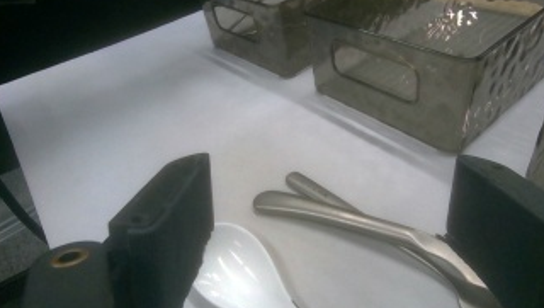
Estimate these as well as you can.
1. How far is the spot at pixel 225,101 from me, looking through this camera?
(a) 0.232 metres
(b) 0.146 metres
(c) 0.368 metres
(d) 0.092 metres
(c)
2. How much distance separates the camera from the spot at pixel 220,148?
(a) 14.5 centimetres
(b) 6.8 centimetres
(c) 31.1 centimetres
(c)
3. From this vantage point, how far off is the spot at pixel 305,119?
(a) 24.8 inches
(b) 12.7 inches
(b)
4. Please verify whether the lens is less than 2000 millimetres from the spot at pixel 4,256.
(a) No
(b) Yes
(b)
